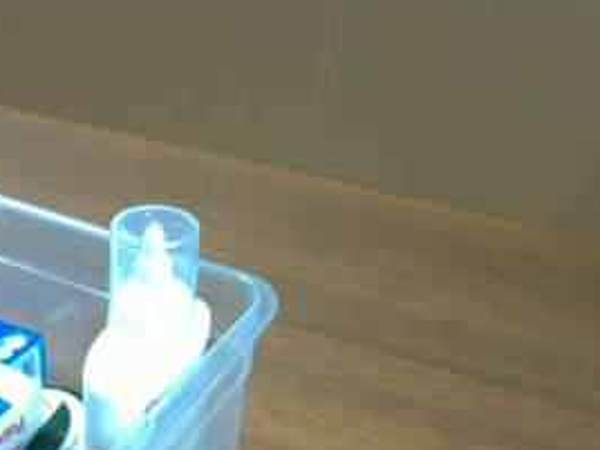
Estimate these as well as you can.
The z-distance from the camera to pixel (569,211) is 24 inches.
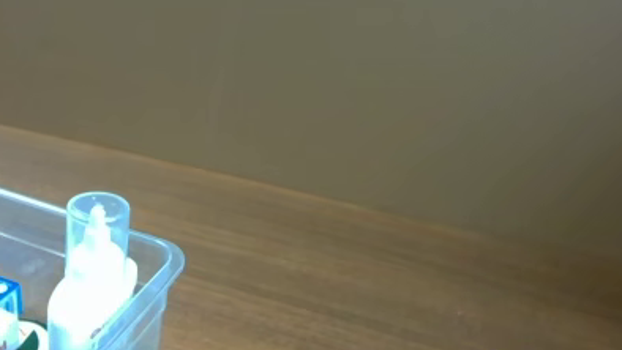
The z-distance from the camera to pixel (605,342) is 18 inches.
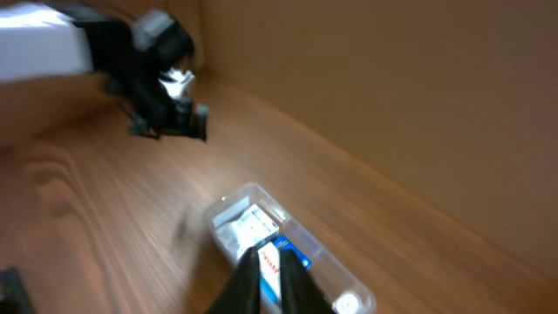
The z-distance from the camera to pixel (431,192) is 27 inches.
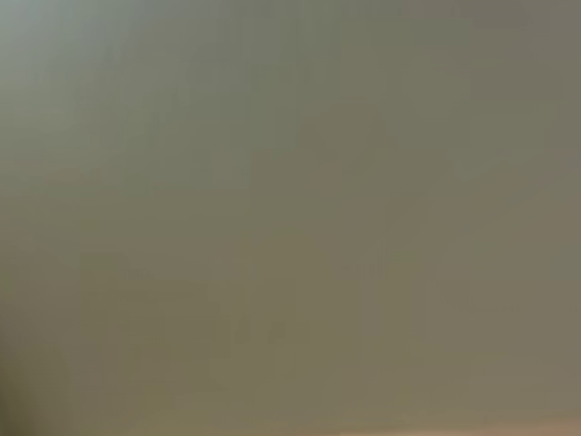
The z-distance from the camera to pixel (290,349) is 29 inches.
